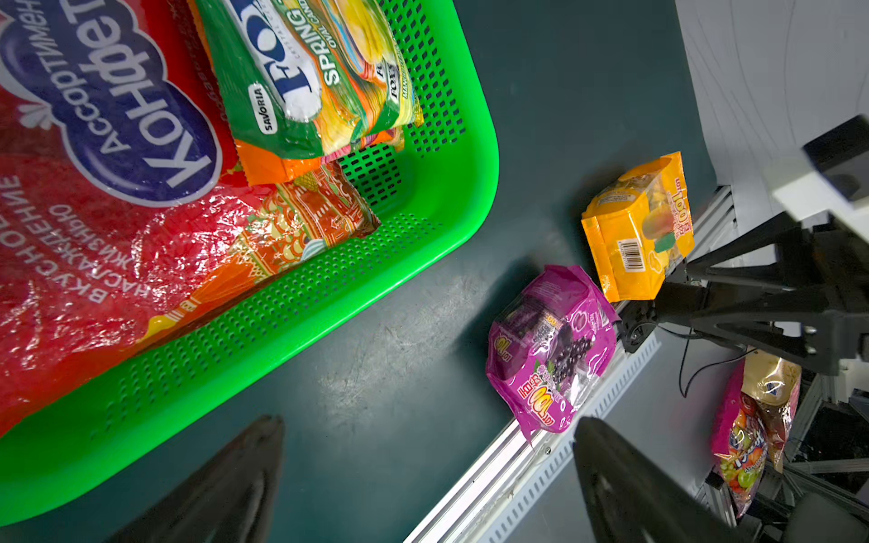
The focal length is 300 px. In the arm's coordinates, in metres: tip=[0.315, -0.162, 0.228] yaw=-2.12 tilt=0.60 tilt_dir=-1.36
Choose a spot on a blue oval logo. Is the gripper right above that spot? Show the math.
Blue oval logo: at (83, 63)
Going straight down, the gripper lands at: (329, 307)
Error right in the picture ≈ -0.118 m
Error up in the picture ≈ 0.134 m
Picture right, in the arm's axes = (cos(yaw), sin(yaw)) = (cos(-2.12), sin(-2.12)) = (-0.522, -0.853)
Picture up, in the arm's axes = (-sin(yaw), cos(yaw)) = (0.853, -0.522)
Move = error right × picture right + error up × picture up = -0.118 × (-0.522, -0.853) + 0.134 × (0.853, -0.522) = (0.176, 0.031) m
Goal = tip + move = (0.315, -0.162) + (0.176, 0.031) = (0.491, -0.131) m
Distance to move = √(0.176² + 0.031²) = 0.179 m
Lined up (within 0.02 m)? 0.179 ≥ 0.02, so no
